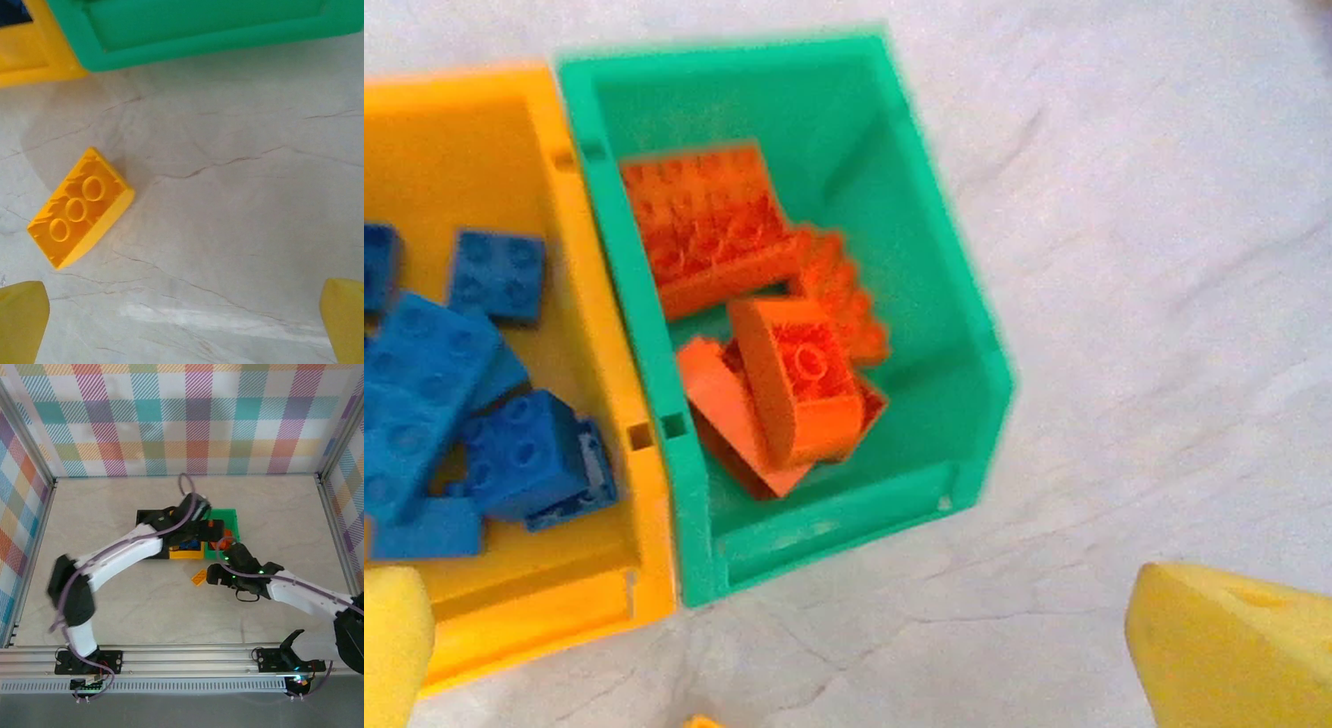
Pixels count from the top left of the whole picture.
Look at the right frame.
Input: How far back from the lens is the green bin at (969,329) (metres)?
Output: Its depth is about 0.239 metres.
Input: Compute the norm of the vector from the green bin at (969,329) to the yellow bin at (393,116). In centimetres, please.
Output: Roughly 19.4 centimetres.
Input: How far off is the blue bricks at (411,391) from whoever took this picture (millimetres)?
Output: Roughly 206 millimetres from the viewpoint.
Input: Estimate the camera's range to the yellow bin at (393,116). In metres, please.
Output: Its depth is about 0.205 metres.
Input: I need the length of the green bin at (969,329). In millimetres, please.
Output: 182 millimetres or so.
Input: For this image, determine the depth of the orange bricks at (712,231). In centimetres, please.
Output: Somewhere near 27.1 centimetres.
